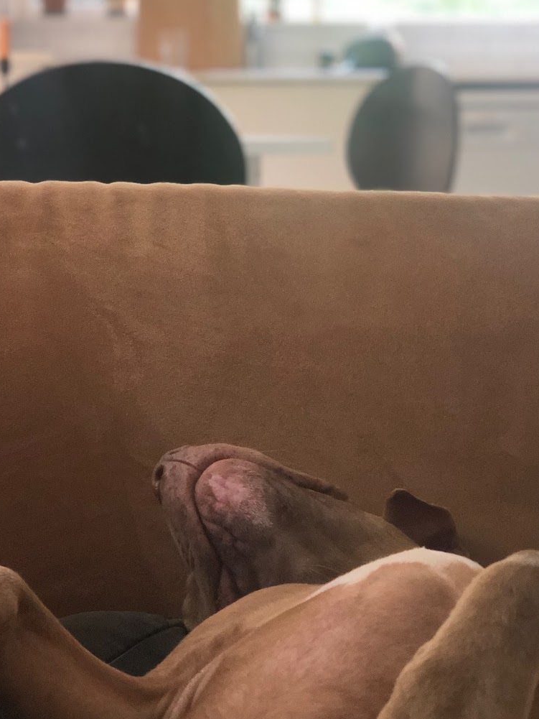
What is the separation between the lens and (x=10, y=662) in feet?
2.64

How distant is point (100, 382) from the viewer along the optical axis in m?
1.14

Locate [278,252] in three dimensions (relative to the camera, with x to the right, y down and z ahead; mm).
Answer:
(8, -97, 1187)

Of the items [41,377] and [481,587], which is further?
[41,377]

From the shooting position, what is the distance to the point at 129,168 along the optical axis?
6.66ft

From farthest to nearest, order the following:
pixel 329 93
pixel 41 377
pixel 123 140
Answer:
pixel 329 93 → pixel 123 140 → pixel 41 377

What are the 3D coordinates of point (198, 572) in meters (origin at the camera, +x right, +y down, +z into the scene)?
(-0.06, 0.17, 1.04)

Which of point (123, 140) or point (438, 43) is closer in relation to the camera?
point (123, 140)

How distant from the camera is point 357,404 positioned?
1.15 metres

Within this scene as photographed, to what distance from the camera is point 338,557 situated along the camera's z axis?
1.03 meters

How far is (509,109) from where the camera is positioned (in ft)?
16.0

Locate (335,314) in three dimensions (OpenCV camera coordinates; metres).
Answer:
(0.06, -0.04, 1.17)

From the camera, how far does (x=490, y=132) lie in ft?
16.0

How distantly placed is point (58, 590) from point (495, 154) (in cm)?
400

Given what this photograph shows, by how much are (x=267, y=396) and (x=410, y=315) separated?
5.9 inches

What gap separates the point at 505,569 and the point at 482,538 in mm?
408

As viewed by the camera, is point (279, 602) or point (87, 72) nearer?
point (279, 602)

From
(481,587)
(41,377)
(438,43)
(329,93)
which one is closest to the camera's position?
(481,587)

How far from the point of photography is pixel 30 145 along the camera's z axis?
2.02 m

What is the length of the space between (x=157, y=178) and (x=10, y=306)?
0.94 m

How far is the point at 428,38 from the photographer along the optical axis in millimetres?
5428

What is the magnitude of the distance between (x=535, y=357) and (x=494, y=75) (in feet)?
13.0

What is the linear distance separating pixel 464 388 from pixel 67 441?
35 centimetres
